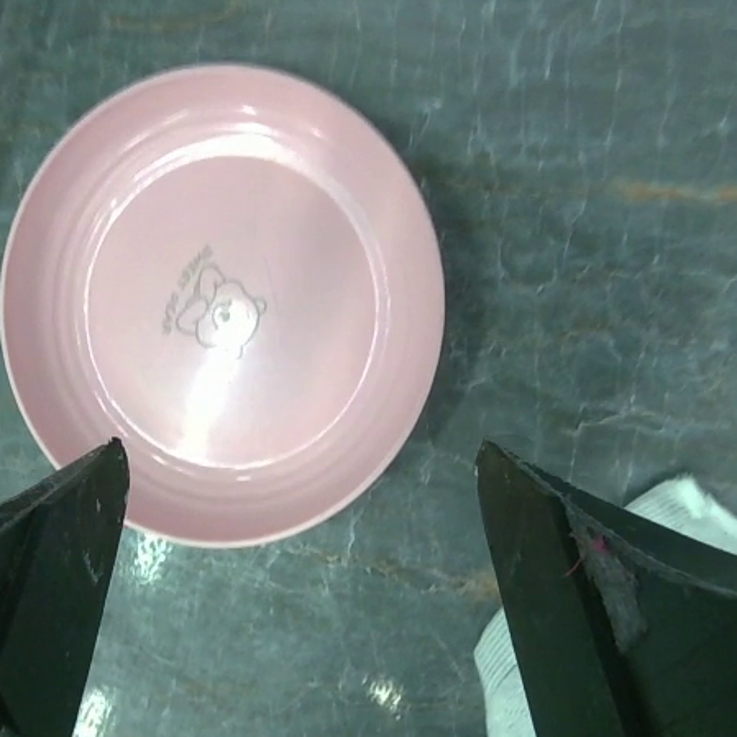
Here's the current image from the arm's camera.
Question: Given the fingertips' 0.08 metres straight-line range, does the pink plate at pixel (224, 292) lie out of range?
Answer: Yes

Question: Pretend the robot grabs the pink plate at pixel (224, 292) and brings it to the small white cloth at pixel (680, 506). Does the gripper carry it left or right in the frame?
Answer: Right

Question: Would 0.024 metres of travel straight ahead put the fingertips further forward than the small white cloth at pixel (680, 506)?
Answer: No

Question: Image question: is the small white cloth at pixel (680, 506) up or down from the pink plate at pixel (224, 292)?
Answer: Down

